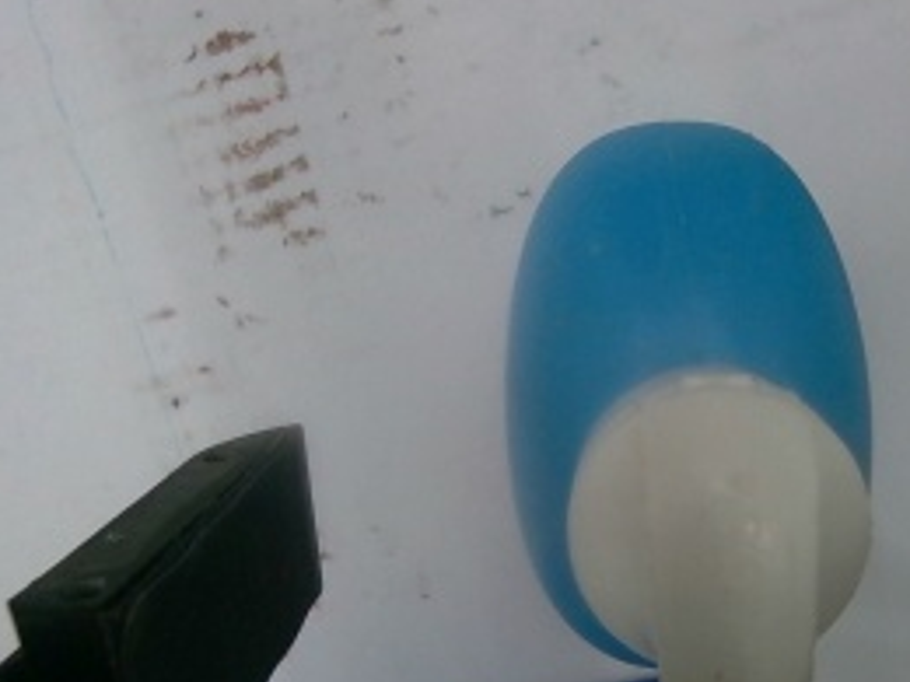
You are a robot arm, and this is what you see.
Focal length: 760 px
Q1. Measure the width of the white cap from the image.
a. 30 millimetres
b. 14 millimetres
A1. a

